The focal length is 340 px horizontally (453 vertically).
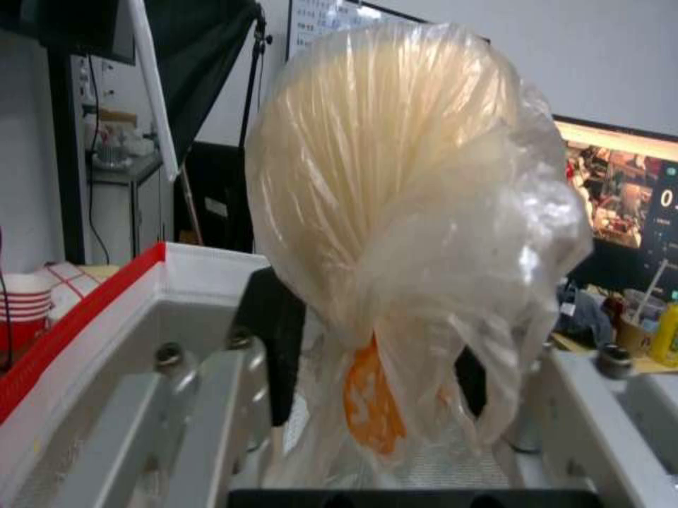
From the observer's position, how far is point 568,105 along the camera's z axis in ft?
9.01

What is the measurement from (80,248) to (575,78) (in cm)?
332.8

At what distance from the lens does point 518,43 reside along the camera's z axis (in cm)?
254.2

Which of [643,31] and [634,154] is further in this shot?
[643,31]

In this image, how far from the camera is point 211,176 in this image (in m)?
2.40

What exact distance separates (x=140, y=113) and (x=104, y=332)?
7.541 ft

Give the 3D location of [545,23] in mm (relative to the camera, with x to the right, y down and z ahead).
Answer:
(1545, -1299, 2543)

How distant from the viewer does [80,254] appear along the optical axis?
3.615 ft

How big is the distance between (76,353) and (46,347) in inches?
0.48

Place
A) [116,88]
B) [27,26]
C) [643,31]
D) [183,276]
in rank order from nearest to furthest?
[183,276] < [27,26] < [116,88] < [643,31]

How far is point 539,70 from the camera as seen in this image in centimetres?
263.1

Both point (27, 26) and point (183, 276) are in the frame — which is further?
point (27, 26)

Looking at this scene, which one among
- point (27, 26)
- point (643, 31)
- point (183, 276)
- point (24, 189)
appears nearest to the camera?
point (183, 276)

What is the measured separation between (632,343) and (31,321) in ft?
5.16

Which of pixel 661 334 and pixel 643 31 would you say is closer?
pixel 661 334

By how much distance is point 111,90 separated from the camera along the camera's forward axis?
1.99 metres

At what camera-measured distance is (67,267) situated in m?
1.04

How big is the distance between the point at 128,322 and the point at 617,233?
4.100ft

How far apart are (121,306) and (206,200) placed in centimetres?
242.0

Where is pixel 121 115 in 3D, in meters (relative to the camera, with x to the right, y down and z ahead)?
(-1.288, -0.617, 2.010)

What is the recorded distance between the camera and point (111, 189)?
141.9cm

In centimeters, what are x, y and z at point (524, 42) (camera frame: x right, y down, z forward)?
(138.8, -119.3, 254.8)

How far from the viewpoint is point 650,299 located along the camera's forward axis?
3.102ft
